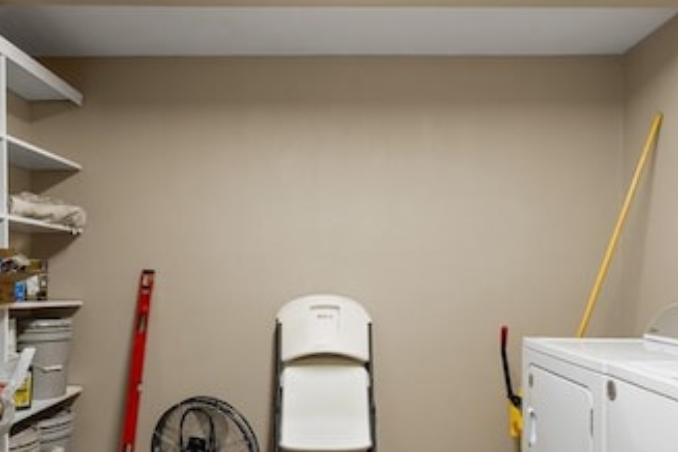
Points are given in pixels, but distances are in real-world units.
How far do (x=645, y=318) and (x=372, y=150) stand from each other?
4.99ft

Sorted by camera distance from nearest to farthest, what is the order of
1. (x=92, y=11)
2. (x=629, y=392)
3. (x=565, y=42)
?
1. (x=629, y=392)
2. (x=92, y=11)
3. (x=565, y=42)

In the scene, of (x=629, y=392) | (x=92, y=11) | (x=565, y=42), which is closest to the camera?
(x=629, y=392)

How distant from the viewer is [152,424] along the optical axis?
111 inches

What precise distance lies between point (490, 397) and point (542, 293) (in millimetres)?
590

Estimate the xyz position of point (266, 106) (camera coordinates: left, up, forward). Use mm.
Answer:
(377, 594, 2995)

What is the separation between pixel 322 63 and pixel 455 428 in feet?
6.48

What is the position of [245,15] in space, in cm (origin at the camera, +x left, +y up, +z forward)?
(40, 88, 254)

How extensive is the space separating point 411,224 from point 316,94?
822 millimetres

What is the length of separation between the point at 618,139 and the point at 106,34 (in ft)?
8.35

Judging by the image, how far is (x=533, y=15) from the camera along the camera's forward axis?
2.59 meters

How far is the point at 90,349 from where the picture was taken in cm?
287

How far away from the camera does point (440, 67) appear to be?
304 cm

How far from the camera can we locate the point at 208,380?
113 inches

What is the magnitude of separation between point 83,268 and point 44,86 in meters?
0.89

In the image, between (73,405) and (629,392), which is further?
(73,405)

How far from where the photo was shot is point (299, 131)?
2995 millimetres

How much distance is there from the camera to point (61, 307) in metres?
2.82

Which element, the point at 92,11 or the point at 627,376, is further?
the point at 92,11

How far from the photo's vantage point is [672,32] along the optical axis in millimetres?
2613

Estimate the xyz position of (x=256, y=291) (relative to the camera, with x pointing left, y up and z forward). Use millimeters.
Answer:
(430, -342, 2924)

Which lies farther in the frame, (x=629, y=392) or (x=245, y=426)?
(x=245, y=426)

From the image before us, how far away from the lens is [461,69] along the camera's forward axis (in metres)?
3.05
